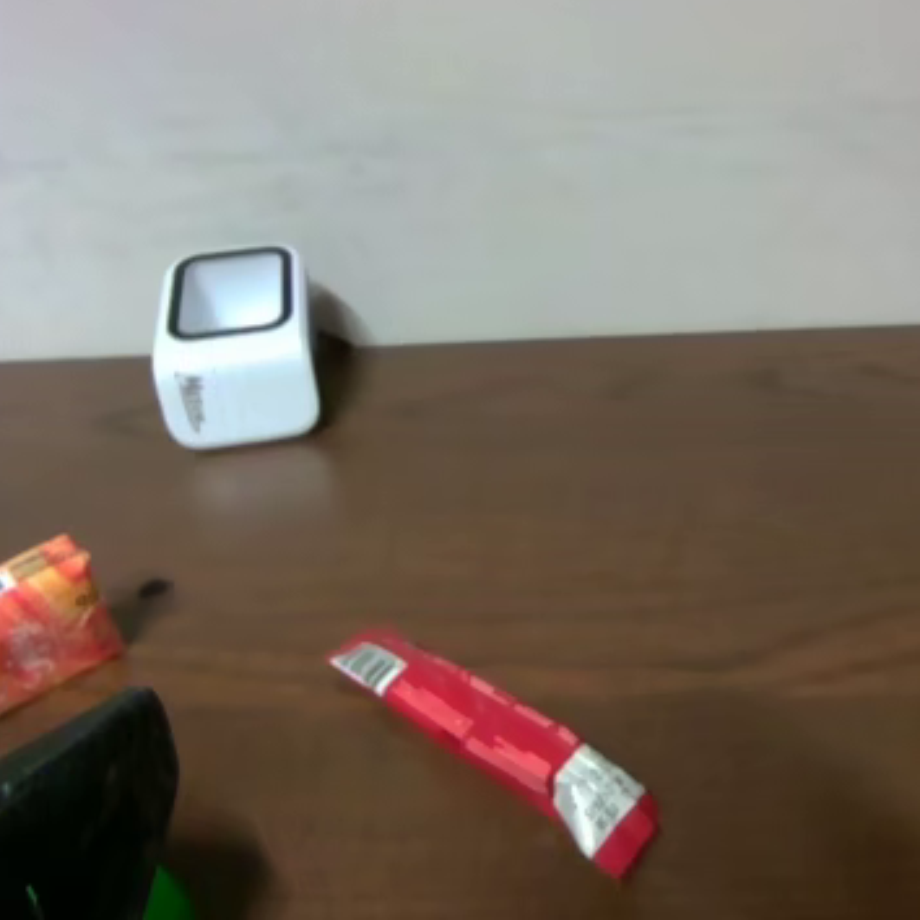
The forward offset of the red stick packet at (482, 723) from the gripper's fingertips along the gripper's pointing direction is 15.1 cm.
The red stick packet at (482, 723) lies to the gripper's left.
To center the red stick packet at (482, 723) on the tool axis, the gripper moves 3.5 cm to the left and 13.4 cm down.
